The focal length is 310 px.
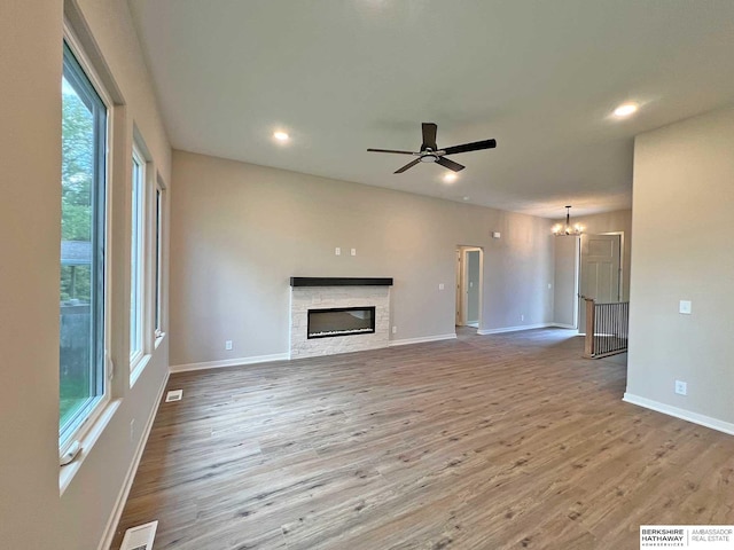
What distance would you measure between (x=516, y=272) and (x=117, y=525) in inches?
324

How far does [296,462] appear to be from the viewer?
2.27 meters

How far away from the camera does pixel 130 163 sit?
194 centimetres

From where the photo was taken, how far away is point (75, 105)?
147 cm

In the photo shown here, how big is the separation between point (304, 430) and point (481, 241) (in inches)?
235

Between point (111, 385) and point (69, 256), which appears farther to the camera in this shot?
point (111, 385)

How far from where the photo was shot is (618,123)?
10.3 ft

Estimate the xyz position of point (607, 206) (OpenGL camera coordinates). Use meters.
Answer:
(5.34, 1.52, -6.86)

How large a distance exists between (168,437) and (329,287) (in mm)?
3027

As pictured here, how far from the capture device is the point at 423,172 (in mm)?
4820

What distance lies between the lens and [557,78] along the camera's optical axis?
246cm

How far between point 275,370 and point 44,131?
3810 mm

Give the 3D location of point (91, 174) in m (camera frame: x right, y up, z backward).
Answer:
(-1.47, 0.54, -1.65)

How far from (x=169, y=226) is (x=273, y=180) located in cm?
160

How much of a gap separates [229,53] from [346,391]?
3.39 m

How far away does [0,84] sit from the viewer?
79cm

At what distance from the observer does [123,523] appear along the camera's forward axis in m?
1.70

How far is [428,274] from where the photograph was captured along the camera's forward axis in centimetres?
644

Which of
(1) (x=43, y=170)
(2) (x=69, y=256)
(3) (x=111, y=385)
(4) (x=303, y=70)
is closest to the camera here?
(1) (x=43, y=170)

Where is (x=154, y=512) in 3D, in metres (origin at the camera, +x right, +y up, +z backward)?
(-1.23, -1.37, -1.78)

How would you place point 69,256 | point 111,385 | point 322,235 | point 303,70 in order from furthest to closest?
point 322,235 > point 303,70 > point 111,385 > point 69,256

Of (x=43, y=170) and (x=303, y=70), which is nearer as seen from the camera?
(x=43, y=170)

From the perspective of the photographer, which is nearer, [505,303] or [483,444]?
[483,444]
